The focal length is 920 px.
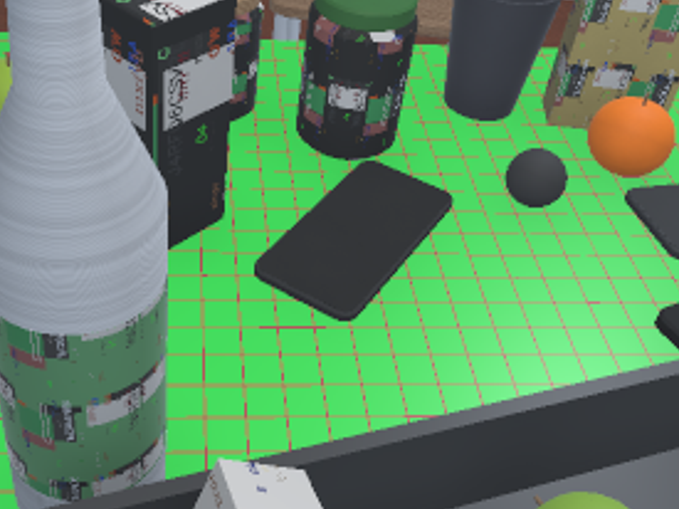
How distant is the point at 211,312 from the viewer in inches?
22.33

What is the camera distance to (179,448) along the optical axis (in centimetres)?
49.0

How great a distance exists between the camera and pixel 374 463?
42.5 centimetres

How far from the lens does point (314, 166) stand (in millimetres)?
694

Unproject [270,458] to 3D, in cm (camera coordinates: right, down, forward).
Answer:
(-3.1, 8.9, 40.4)

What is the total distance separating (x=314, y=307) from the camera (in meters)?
0.58

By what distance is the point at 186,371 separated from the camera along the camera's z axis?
1.737 feet

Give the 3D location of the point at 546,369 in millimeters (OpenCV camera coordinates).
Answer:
(122, 69, 570)

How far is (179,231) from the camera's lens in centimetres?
60.1

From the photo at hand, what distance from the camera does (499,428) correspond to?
0.45m

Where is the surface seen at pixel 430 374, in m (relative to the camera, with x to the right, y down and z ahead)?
(0.052, 0.071, 0.554)

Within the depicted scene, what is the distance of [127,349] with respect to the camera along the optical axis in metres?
0.36
